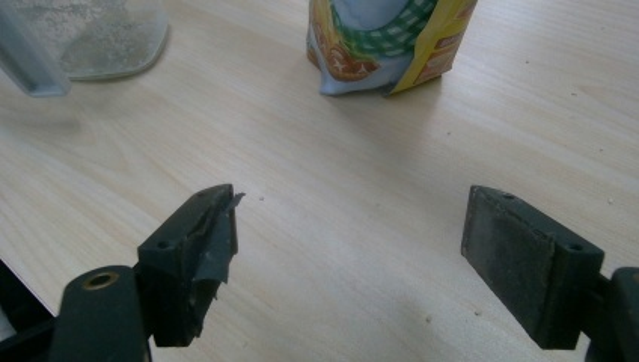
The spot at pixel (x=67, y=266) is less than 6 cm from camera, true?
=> No.
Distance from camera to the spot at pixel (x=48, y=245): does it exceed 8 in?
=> No.
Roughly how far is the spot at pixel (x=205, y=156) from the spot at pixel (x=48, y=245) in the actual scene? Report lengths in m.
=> 0.083 m.
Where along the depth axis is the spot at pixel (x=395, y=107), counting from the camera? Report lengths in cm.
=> 19.2 cm.
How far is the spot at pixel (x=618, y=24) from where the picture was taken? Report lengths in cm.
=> 22.6 cm.
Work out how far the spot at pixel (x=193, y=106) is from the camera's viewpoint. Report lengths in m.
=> 0.200 m.
